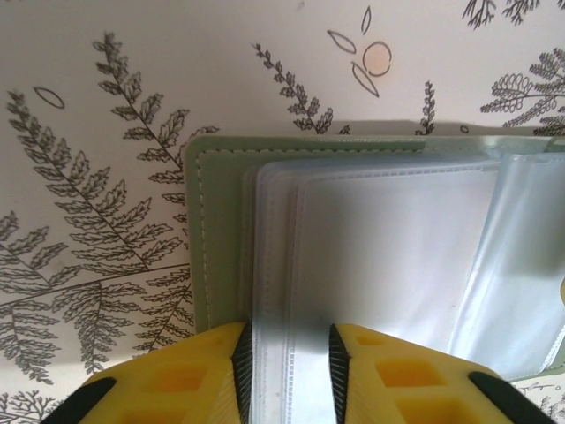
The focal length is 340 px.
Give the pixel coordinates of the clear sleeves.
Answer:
(388, 255)

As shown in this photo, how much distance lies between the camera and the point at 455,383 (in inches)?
2.34

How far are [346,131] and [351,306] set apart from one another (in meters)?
0.049

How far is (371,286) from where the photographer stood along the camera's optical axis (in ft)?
0.316

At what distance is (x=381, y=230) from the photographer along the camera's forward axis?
0.294ft

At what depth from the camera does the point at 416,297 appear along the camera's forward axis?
0.340 feet

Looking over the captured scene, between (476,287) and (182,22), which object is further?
(476,287)

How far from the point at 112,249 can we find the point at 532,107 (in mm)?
118

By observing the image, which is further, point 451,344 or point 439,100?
point 451,344

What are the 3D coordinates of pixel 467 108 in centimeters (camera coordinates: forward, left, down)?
(9.0, -4.8, -2.8)

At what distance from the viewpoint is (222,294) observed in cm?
9.0

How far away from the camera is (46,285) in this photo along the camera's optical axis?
7.9 cm

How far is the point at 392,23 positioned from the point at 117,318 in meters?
0.097

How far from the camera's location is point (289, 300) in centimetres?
9.0

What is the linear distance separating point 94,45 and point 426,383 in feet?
0.293

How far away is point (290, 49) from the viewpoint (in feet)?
0.237

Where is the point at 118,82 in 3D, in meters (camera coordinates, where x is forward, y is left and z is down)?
(0.066, 0.032, -0.025)
